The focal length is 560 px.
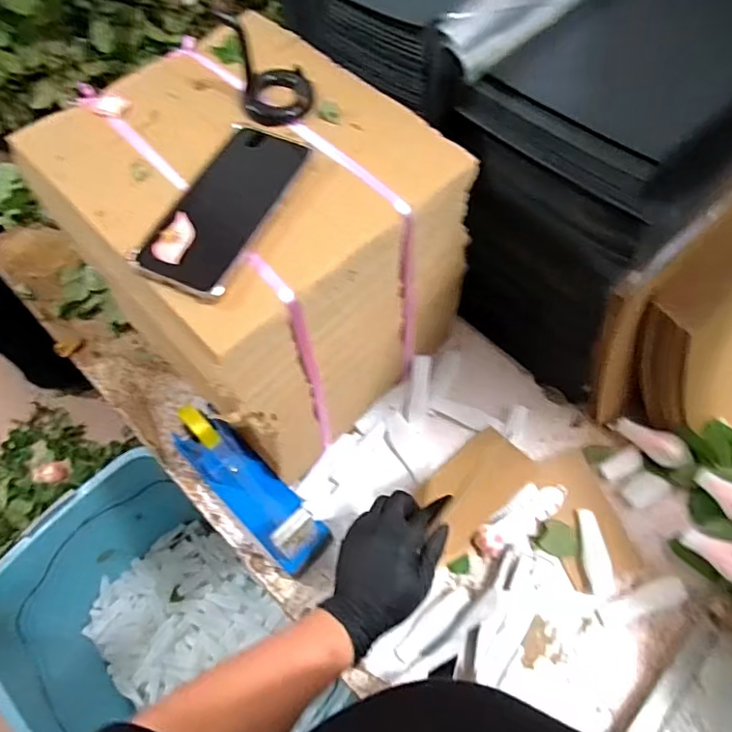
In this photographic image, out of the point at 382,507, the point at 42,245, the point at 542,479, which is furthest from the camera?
the point at 42,245

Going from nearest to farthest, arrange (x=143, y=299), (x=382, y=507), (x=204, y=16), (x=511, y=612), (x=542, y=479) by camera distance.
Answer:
(x=143, y=299) → (x=382, y=507) → (x=511, y=612) → (x=542, y=479) → (x=204, y=16)

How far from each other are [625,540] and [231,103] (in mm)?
594

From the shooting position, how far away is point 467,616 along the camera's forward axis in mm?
559

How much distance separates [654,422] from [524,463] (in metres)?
0.156

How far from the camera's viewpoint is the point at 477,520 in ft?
2.014

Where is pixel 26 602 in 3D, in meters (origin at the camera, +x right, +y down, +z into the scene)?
(-0.687, 0.478, 1.131)

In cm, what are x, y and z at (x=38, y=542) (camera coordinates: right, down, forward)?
(-64.5, 34.7, 109.8)

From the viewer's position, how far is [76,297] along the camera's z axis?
781mm

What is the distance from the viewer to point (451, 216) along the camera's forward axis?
1.689ft

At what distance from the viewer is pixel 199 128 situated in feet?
1.607

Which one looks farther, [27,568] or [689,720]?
[27,568]

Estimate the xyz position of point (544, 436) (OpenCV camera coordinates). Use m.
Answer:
(0.211, 0.083, 0.660)

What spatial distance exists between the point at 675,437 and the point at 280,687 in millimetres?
482

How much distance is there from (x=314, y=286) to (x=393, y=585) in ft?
0.822

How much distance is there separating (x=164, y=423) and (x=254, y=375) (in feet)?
0.974

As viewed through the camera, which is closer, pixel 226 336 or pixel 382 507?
pixel 226 336

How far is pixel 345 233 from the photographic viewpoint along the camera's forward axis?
17.44 inches

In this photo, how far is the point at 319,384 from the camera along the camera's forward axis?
0.510 meters

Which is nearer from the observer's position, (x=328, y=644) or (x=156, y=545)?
(x=328, y=644)

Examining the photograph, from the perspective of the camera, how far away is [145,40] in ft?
3.289

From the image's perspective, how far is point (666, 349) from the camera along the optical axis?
0.557 metres

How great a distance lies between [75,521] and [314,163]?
101.9 centimetres
